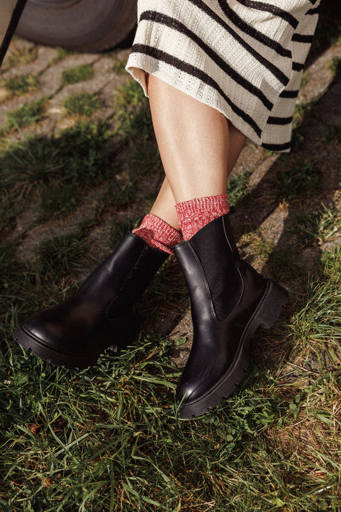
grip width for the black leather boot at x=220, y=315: 106 mm.
